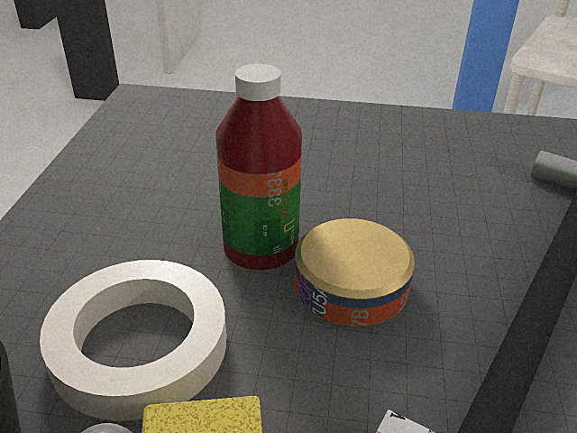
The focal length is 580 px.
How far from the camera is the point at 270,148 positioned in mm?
388

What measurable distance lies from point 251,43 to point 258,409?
8.139 feet

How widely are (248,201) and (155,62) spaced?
2.190 meters

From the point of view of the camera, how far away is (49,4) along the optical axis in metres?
2.782

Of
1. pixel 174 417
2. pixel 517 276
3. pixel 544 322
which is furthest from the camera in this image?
pixel 517 276

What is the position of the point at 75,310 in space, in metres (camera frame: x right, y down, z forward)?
(-0.139, 0.061, 0.381)

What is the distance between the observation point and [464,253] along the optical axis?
0.468 metres

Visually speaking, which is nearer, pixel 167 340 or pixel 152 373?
pixel 152 373

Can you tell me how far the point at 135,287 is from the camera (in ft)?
1.343

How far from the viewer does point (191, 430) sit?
11.68 inches

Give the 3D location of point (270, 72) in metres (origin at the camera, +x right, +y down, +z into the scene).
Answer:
(-0.012, -0.095, 0.384)

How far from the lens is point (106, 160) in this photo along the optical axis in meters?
0.572

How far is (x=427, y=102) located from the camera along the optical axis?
7.167 feet

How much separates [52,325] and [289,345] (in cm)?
15.3

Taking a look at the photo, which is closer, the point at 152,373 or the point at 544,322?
the point at 152,373

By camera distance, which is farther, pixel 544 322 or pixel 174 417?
pixel 544 322

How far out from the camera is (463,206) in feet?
1.706

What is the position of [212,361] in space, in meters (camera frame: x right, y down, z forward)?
(-0.047, 0.090, 0.362)

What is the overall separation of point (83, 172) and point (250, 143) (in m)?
0.238

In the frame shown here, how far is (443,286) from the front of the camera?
438 mm

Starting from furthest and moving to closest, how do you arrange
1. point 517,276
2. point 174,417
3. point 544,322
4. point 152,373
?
point 517,276 → point 544,322 → point 152,373 → point 174,417

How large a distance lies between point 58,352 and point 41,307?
74 millimetres

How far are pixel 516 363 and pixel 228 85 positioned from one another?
2052mm
